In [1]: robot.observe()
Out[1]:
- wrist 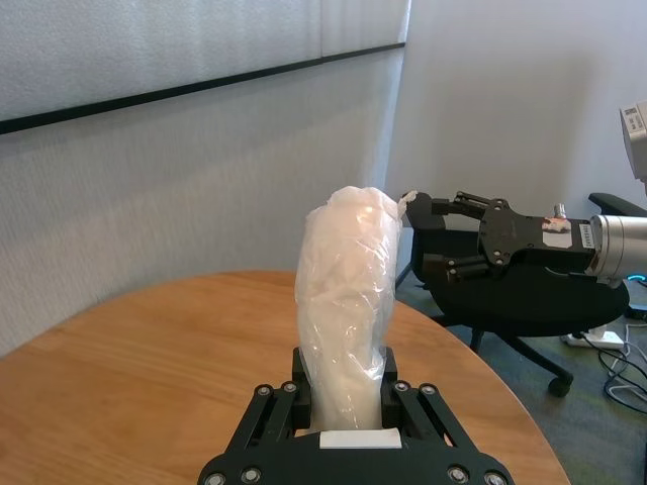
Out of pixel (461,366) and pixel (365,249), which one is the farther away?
Pixel (461,366), I'd say.
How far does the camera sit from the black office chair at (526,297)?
36.9 in, roughly.
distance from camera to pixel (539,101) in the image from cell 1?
It's roughly 40.2 in from the lens.
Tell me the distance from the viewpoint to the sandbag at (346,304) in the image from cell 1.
The depth is 6.1 in.
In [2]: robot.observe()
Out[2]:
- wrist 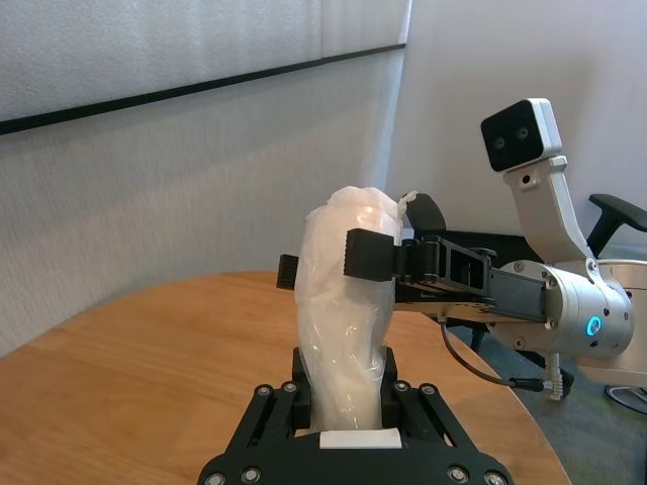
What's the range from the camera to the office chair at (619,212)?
36.4 in.
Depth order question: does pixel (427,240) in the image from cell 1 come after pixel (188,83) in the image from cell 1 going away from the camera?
yes
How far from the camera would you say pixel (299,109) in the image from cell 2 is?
About 31.4 in.
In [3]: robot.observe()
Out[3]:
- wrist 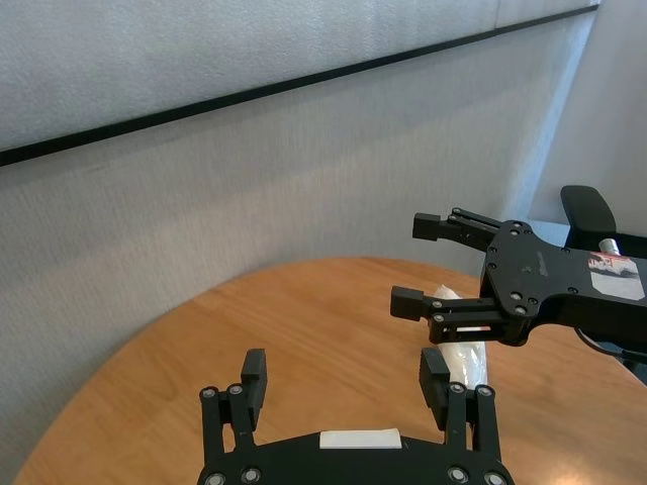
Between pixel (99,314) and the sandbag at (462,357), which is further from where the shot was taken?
Pixel (99,314) lies farther out.
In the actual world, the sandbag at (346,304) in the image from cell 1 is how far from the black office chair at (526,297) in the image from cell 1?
36.4 in or so.
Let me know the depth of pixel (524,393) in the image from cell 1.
It's roughly 51.6 in from the lens.
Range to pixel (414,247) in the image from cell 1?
About 48.5 in.
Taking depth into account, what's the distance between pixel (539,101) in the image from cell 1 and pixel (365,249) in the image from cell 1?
Roughly 42.8 in.
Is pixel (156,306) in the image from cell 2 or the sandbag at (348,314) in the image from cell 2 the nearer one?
Pretty sure it's the sandbag at (348,314) in the image from cell 2.
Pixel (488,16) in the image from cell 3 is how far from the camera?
Maybe 26.3 in.
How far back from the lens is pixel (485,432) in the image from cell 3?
Pixel (485,432) in the image from cell 3 sits about 4.9 in away.
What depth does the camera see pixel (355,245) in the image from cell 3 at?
Maybe 28.5 in.
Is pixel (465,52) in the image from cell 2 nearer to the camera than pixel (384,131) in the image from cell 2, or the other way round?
Pixel (465,52) in the image from cell 2 is closer.
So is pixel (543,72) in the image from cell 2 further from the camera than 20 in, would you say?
yes
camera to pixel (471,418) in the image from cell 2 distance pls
Pixel (471,418) in the image from cell 2 sits about 14.8 in away.
